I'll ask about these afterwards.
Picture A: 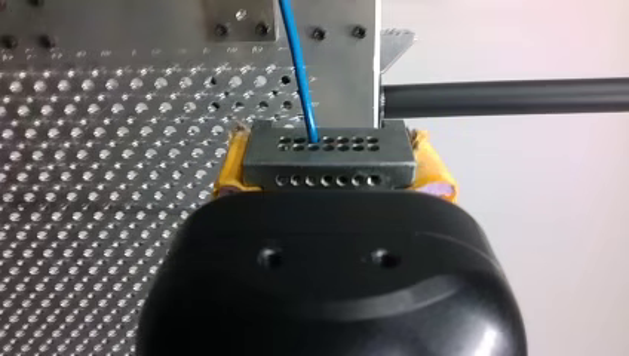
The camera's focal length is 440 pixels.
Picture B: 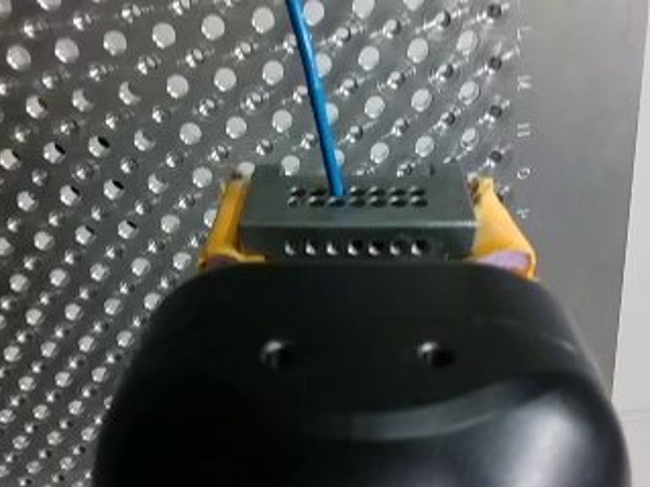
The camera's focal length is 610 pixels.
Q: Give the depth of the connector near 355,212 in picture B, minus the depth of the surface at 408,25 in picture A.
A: -25.9 centimeters.
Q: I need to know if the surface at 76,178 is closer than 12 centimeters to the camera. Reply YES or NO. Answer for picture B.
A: NO.
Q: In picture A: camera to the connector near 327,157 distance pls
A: Around 11.3 centimeters.
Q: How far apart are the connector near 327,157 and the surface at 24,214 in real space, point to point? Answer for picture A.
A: Around 40.8 centimeters.
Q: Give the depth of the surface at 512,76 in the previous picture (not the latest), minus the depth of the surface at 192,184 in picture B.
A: 11.4 centimeters.
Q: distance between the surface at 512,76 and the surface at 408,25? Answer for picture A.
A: Around 10.4 centimeters.
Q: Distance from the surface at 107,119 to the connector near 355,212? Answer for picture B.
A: Around 18.6 centimeters.
